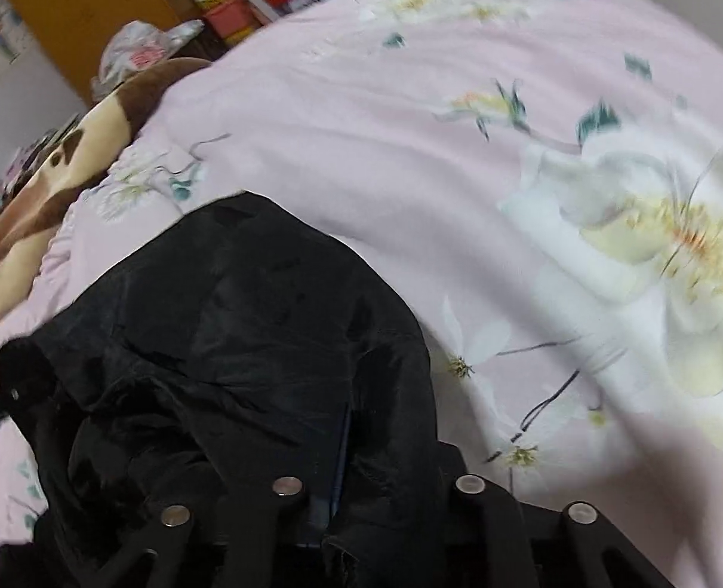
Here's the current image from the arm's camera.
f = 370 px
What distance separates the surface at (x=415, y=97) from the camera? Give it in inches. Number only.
10.6
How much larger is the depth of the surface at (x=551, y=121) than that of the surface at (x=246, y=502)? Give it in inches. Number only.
5.0
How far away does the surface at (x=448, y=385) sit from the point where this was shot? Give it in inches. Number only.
6.0
